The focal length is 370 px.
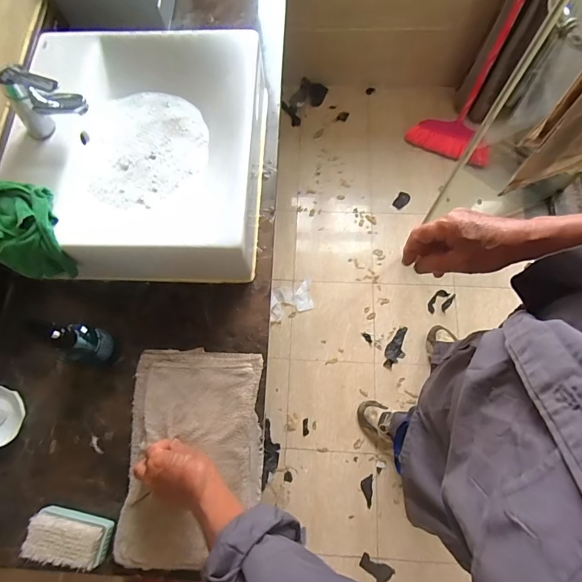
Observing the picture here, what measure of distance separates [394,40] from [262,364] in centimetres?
145.4

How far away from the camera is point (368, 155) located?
157.4 centimetres

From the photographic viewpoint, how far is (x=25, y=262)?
0.63 meters

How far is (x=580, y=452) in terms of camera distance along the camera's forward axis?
0.579 feet

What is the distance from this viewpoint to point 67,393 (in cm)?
69.2

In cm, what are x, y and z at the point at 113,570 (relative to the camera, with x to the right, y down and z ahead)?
(-28.6, 45.1, 59.1)

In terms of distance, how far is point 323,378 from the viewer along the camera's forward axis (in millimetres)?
1353

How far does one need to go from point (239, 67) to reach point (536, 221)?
604mm

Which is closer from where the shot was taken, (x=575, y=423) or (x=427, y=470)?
(x=575, y=423)

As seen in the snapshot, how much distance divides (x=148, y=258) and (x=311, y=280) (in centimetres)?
86.6

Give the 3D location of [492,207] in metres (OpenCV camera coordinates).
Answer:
(0.821, -0.336, 1.537)

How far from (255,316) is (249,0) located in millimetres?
802

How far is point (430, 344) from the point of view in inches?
53.14

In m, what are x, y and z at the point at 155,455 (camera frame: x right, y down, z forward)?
(-0.199, 0.242, 0.542)

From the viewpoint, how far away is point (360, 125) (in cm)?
165.1

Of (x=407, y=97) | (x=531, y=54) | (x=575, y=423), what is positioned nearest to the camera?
(x=575, y=423)

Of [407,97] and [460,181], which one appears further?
[407,97]

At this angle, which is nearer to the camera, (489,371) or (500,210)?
(489,371)

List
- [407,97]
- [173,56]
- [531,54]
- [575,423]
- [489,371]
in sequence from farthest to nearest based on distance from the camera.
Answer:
[407,97], [173,56], [531,54], [489,371], [575,423]

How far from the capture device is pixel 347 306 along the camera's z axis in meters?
1.42

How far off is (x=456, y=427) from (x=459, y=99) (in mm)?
1738

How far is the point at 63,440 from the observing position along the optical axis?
667 mm

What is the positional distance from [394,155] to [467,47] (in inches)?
19.75
